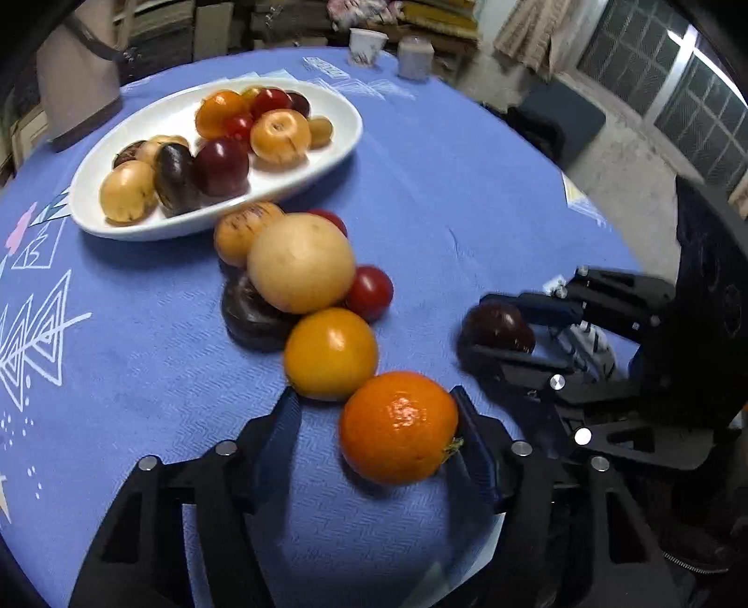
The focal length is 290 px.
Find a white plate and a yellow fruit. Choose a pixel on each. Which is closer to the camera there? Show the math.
White plate: at (172, 115), depth ~ 19.2 cm
Yellow fruit: at (299, 262), depth ~ 10.0 cm
Depths: 10.0 < 19.2
Closer: yellow fruit
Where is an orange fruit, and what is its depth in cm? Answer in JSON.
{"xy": [398, 425], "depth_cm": 8.6}
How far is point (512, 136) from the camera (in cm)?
35.6
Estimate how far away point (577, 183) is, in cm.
104.7
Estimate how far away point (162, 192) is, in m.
0.124
